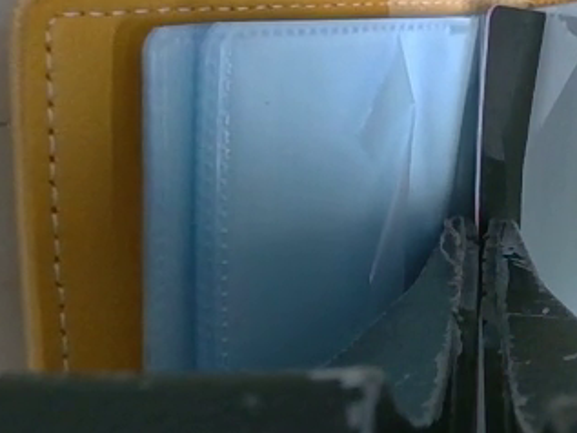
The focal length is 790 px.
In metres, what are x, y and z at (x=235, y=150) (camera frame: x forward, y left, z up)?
(0.105, 0.006, 0.009)

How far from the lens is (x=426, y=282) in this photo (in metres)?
0.107

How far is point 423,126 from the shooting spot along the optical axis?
5.01 inches

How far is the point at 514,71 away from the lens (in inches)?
5.62

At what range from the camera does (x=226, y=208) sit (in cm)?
10.6

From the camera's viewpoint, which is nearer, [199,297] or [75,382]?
[75,382]

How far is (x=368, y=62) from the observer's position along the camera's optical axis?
116 mm

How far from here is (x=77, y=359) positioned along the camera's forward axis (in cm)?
10.3

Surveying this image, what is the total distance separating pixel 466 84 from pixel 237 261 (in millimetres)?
53

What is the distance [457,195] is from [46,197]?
0.069 meters

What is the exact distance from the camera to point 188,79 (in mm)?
100

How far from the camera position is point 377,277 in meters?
0.127

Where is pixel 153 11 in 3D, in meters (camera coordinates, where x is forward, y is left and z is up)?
(0.099, 0.016, 0.025)

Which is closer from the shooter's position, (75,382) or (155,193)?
(75,382)

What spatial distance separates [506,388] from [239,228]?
0.154ft

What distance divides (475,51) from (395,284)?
43mm

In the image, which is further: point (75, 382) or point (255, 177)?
point (255, 177)

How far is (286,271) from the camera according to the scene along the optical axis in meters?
0.115

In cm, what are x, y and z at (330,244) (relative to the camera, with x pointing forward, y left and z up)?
(11.9, -0.7, -0.4)

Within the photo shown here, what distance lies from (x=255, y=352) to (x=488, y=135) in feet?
0.191

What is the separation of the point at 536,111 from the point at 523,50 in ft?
0.043
